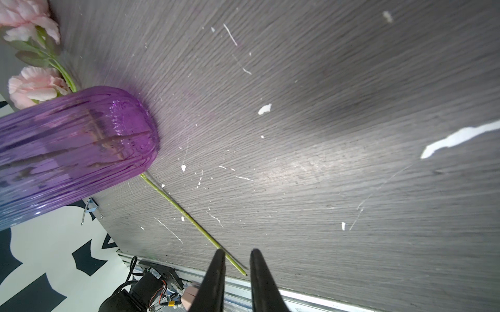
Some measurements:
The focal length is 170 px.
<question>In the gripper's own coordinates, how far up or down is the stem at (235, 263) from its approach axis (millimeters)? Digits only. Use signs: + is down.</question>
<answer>166</answer>
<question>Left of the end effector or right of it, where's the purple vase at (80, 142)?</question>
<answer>left</answer>
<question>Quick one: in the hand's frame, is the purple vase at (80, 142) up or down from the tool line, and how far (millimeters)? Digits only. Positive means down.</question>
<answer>-23</answer>
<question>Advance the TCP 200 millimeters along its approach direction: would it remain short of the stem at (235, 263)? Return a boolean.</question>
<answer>false</answer>
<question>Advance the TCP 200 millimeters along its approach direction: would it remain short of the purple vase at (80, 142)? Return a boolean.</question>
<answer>false</answer>
